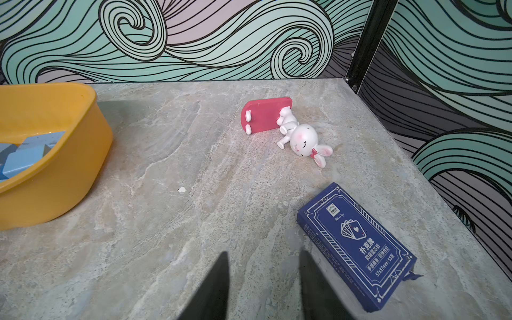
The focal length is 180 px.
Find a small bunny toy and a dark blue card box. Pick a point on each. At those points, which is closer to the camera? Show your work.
Small bunny toy: pixel (301, 136), depth ~ 24.2 cm
Dark blue card box: pixel (372, 261), depth ~ 15.9 cm
Compare the depths: 15.9 < 24.2
Closer: dark blue card box
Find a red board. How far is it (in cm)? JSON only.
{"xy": [265, 108], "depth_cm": 26.1}
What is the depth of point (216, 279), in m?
0.07
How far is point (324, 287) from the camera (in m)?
0.07
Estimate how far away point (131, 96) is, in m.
0.33
